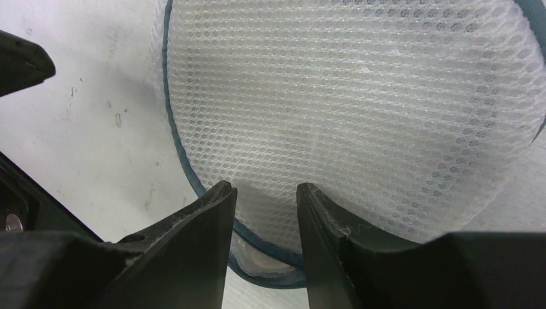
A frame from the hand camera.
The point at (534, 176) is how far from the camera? 4.7 in.
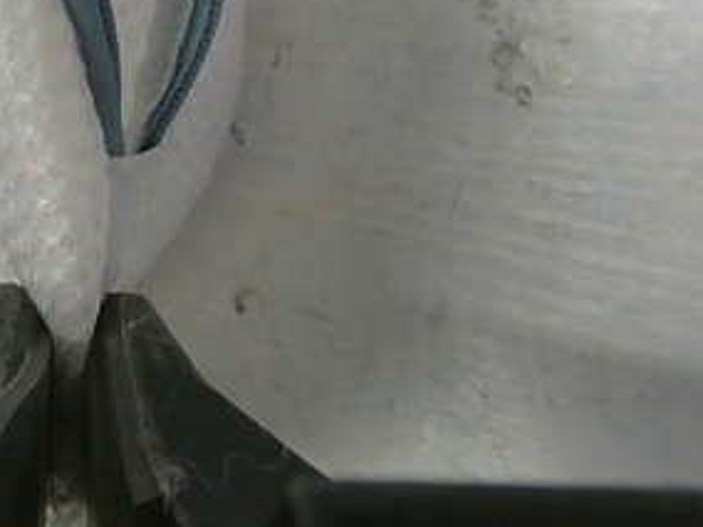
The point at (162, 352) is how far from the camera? 4.5 in.
